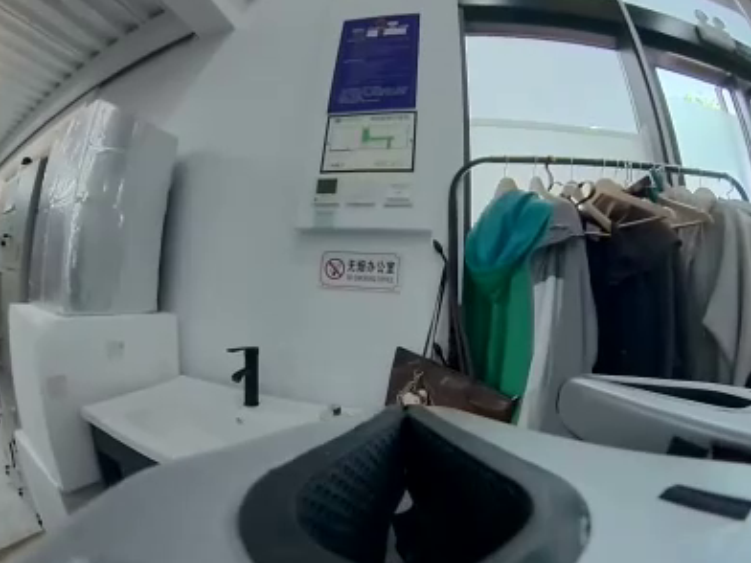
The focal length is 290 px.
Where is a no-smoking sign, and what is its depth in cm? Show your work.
Location: (343, 269)
Opposite edges: (320, 270), (399, 270)
Span in pixels = 399 - 320 = 79 px
Physical span ~ 24.4 cm
Depth = focal length * physical span / span in pixels = 290 * 24.4 / 79 = 89.6 cm
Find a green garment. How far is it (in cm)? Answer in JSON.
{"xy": [508, 232], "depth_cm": 67.7}
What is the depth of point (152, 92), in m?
1.114
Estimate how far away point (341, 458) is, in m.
0.073
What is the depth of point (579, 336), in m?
0.480
